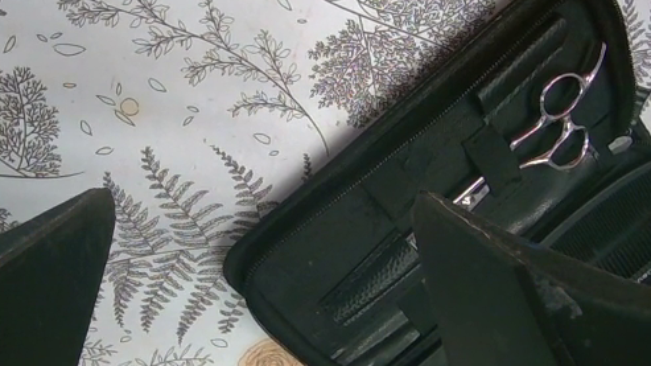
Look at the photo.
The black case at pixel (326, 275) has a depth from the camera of 9.9 in.
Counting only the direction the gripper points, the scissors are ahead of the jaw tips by 2.4 in.
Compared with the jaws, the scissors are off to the right.
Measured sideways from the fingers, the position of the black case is 1.2 in to the right.
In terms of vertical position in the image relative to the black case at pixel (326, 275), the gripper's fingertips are further up.
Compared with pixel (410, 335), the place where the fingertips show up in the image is higher.
